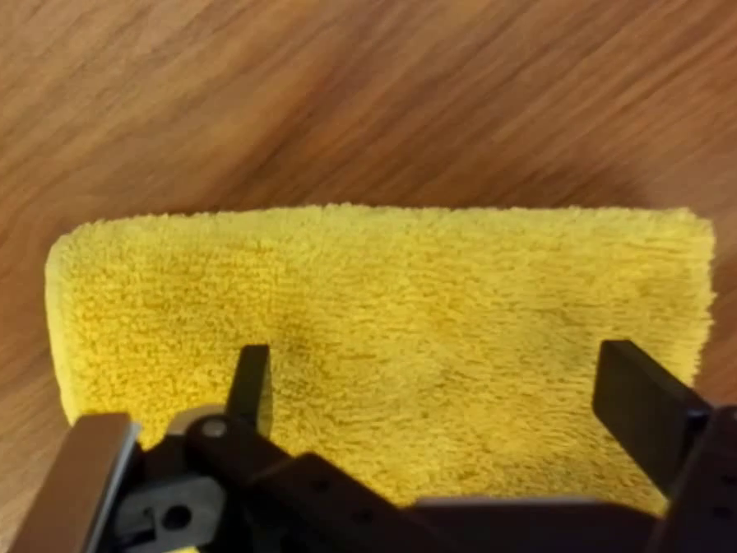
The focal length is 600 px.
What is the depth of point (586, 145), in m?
0.165
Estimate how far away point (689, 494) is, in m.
0.087
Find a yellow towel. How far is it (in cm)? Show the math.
Location: (433, 313)
Opposite edges: (52, 346), (696, 360)
Size in pixels = √((696 − 52)² + (360 − 346)²) = 644 px
Physical size ≈ 17.5 cm
Depth = focal length × physical size ÷ size in pixels = 600 × 17.5 ÷ 644 = 16.3 cm
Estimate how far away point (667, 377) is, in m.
0.130
